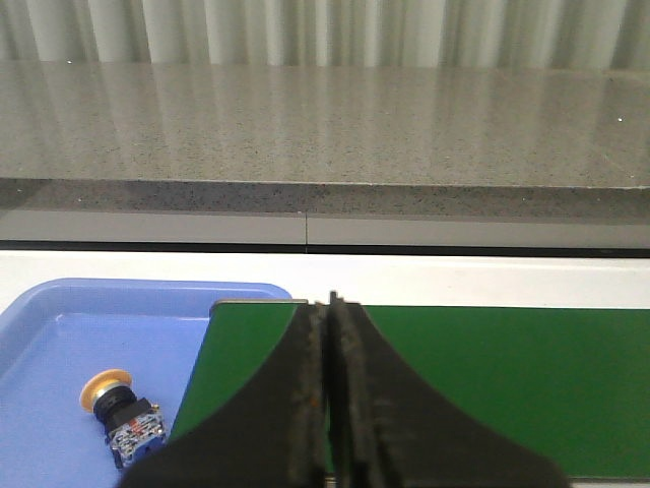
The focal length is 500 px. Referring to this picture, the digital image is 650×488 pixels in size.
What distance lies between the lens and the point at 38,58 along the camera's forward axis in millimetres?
1065

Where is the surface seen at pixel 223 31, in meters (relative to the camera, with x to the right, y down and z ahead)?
(-0.211, -0.394, 1.039)

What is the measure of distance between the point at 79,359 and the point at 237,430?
17.11 inches

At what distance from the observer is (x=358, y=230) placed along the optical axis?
58.9 centimetres

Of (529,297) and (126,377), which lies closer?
(126,377)

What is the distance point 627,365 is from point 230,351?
279 mm

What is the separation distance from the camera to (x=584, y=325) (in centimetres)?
38.5

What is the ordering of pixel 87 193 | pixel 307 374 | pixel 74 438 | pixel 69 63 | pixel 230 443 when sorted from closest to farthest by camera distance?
pixel 230 443, pixel 307 374, pixel 74 438, pixel 87 193, pixel 69 63

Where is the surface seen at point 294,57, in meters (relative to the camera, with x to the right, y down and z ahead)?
(-0.068, -0.352, 1.073)

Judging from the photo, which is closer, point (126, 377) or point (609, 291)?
point (126, 377)

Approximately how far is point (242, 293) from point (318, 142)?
262mm

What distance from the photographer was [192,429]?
0.067 metres

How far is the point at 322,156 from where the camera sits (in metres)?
0.622

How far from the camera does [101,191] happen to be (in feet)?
1.844

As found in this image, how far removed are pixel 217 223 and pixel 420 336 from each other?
0.301 m

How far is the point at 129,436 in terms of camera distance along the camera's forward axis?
0.335 m

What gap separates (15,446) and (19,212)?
30.7cm

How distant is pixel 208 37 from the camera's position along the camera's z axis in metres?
1.042

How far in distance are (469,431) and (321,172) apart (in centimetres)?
51.9

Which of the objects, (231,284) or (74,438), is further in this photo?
(231,284)

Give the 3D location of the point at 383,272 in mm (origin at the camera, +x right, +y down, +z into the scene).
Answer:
(65, 58, 563)

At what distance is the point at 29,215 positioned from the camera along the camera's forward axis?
1.907ft

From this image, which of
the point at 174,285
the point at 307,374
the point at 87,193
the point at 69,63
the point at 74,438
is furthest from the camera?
the point at 69,63
